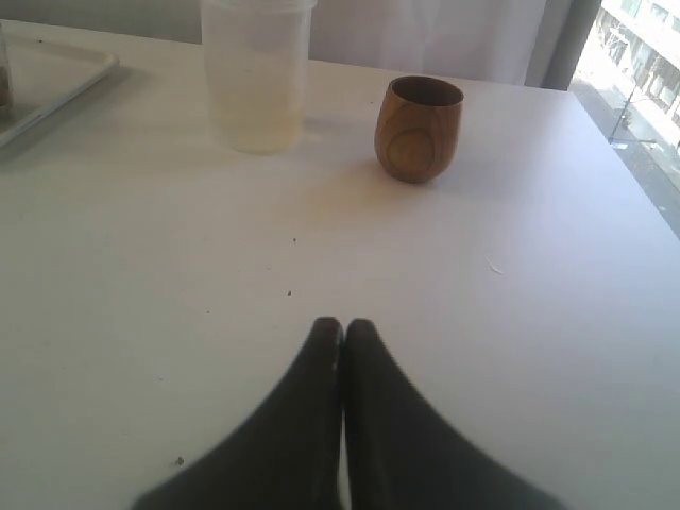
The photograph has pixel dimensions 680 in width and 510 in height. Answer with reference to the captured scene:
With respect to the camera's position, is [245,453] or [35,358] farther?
[35,358]

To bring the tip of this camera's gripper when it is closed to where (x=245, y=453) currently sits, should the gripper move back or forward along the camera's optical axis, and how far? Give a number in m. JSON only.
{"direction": "back", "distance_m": 0.053}

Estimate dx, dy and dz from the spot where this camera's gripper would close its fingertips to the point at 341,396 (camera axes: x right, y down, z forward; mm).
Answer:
(-1, -1, -18)

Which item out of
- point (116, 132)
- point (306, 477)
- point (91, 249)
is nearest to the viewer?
point (306, 477)

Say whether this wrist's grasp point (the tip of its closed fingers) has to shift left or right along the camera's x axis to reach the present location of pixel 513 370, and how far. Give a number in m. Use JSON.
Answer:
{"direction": "right", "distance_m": 0.103}

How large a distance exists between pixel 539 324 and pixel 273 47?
0.304 m

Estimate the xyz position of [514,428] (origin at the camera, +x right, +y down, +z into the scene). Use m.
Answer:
(0.094, 0.106, 0.283)

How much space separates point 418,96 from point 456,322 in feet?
0.757

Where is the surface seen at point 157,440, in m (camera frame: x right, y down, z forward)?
(-0.088, 0.102, 0.258)

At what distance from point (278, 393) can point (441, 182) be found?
0.427 metres

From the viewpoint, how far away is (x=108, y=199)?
417mm

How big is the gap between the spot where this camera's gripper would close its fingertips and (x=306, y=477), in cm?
5.9

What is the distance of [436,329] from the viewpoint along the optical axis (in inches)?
13.24

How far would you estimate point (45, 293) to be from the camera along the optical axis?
12.92 inches

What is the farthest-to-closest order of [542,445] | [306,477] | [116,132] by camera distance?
[116,132]
[542,445]
[306,477]

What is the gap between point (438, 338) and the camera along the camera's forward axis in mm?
331

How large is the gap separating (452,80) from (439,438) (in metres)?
0.717

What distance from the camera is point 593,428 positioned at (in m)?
0.288

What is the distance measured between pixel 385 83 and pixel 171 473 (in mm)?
557

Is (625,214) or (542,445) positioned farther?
(625,214)

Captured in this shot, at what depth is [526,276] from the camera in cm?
39.0

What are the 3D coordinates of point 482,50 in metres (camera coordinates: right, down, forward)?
(0.198, -0.249, 0.725)

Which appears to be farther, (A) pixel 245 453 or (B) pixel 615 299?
(B) pixel 615 299

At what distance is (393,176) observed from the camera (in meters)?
0.489

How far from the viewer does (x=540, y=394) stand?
303 mm

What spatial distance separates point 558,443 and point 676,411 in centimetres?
8.2

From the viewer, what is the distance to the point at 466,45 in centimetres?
72.3
